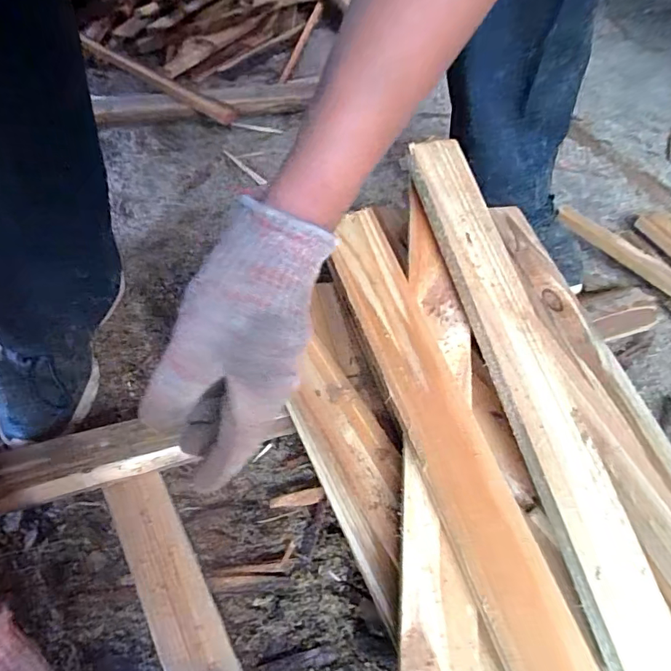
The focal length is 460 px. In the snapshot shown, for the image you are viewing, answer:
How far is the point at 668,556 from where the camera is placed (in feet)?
1.05

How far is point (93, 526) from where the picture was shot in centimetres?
38.7

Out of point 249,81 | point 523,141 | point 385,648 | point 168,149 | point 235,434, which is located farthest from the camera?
point 249,81

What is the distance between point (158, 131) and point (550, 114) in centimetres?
61.4

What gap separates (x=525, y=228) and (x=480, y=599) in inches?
16.77

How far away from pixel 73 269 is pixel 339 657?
0.41m

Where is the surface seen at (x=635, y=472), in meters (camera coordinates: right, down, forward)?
(0.233, 0.111, 0.368)

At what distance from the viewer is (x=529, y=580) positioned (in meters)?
0.29

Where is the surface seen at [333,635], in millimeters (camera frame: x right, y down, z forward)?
(-2, 250, 348)

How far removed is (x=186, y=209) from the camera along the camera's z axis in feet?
2.38

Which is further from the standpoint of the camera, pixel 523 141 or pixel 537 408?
pixel 523 141

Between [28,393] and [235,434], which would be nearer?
[235,434]

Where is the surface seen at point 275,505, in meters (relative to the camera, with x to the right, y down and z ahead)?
(-0.058, 0.162, 0.408)

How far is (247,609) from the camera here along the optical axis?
1.169ft

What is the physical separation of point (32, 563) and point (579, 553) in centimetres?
44.3

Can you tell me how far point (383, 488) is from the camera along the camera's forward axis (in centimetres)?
36.8

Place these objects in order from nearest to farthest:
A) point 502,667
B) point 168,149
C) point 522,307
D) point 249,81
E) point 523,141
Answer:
point 502,667
point 522,307
point 523,141
point 168,149
point 249,81

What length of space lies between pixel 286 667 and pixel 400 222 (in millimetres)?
472

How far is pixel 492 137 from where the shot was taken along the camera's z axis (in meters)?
0.58

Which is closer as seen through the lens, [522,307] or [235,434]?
[235,434]

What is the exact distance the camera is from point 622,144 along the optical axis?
91.9cm

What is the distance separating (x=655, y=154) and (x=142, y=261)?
34.99 inches

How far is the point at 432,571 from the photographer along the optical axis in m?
0.31
